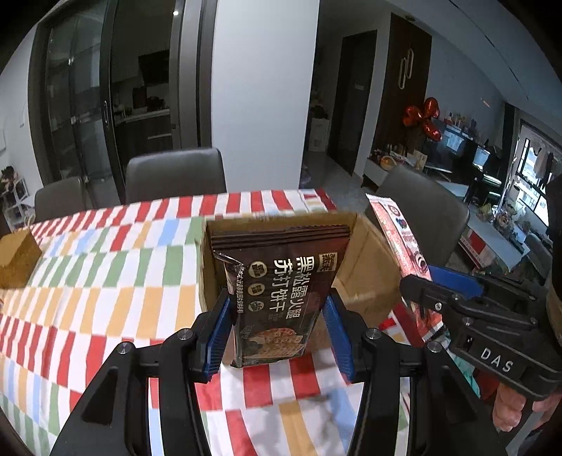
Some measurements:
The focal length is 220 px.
Q: In terms of distance to the camera, which is greater: point (338, 106) or point (248, 146)?
A: Point (338, 106).
Q: Estimate depth: point (110, 293). [feet]
A: 1.1 feet.
Q: Looking at this photo, what's the depth of point (337, 234) (feet)?
A: 0.3 feet.
Q: Which of these is closer to the viewer: point (364, 110) or point (307, 265)?
A: Point (307, 265).
Q: Say how far point (110, 293) is from point (364, 110). [feet]
A: 9.8 feet.
Q: what is distance of point (115, 183) to the camera
[feet]
A: 4.1 feet.
